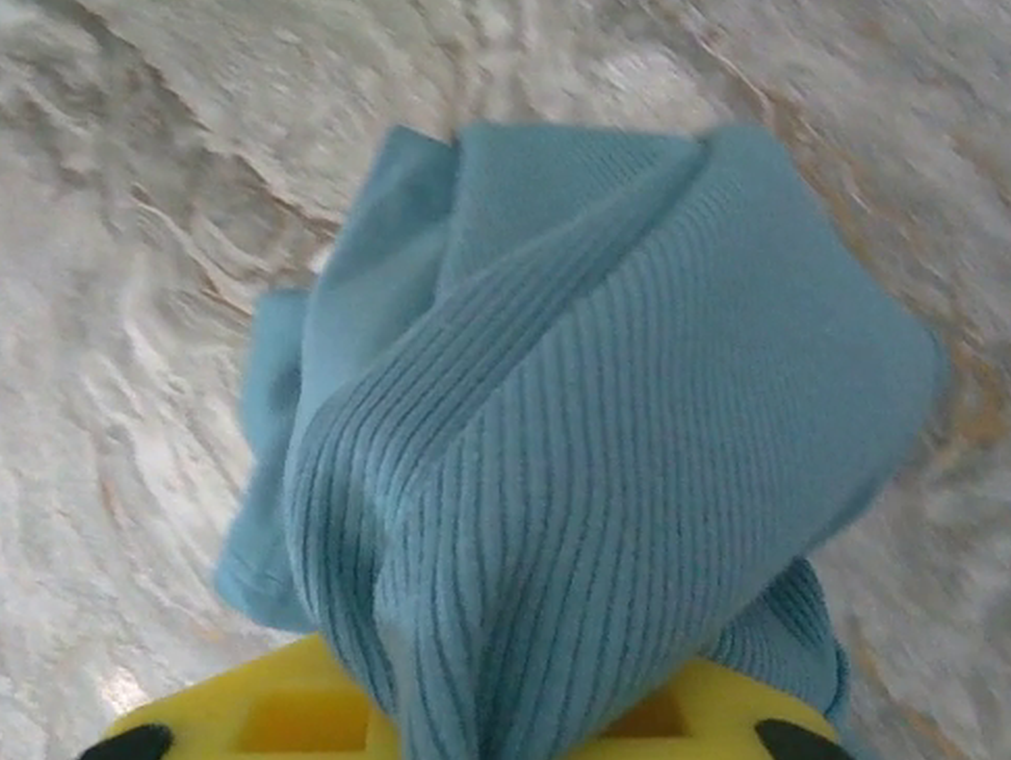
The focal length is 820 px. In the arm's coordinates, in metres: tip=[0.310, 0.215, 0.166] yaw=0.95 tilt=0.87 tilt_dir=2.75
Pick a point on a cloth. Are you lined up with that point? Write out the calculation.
Cloth: pixel (587, 377)
Spot straight below the gripper: (463, 635)
Offset right in the picture ≈ 0.019 m
Offset up in the picture ≈ 0.022 m
Picture right, in the arm's axes = (cos(yaw), sin(yaw)) = (cos(0.95), sin(0.95)) = (0.582, 0.813)
Picture up, in the arm's axes = (-sin(yaw), cos(yaw)) = (-0.813, 0.582)
Move = offset right × picture right + offset up × picture up = 0.019 × (0.582, 0.813) + 0.022 × (-0.813, 0.582) = (-0.007, 0.028) m
Target = tip + move = (0.310, 0.215) + (-0.007, 0.028) = (0.303, 0.243) m
Length of the move = √((-0.007)² + 0.028²) = 0.029 m
Lined up (within 0.02 m)? 0.029 ≥ 0.02, so no
